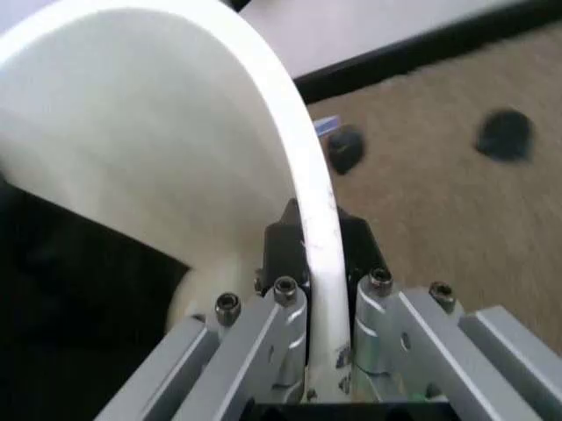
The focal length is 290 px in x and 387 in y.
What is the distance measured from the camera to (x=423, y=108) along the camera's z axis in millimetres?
437

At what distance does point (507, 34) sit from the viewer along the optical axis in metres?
0.402

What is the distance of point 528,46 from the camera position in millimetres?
400

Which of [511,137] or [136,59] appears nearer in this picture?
[136,59]

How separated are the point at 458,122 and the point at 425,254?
0.156 metres

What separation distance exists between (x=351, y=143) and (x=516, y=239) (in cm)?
23.4

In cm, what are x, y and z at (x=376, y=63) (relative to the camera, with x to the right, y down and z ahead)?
(15.1, -17.4, 44.6)

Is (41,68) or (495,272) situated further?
(495,272)

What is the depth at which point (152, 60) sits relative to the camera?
0.150 m

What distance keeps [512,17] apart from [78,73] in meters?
0.501

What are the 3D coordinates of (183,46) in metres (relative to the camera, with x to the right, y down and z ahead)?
(-0.046, -0.060, 0.137)

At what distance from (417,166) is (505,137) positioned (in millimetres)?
111

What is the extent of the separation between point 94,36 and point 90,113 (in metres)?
0.041

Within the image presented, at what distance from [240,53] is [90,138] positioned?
0.124 metres

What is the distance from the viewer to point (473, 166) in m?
0.389

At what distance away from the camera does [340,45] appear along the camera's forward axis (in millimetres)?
426

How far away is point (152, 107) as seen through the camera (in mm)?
171

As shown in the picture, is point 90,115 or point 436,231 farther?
point 436,231

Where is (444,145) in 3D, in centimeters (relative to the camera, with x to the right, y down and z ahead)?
(23.9, -7.2, 41.1)

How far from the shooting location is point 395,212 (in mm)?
417

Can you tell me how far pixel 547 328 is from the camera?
31.4cm
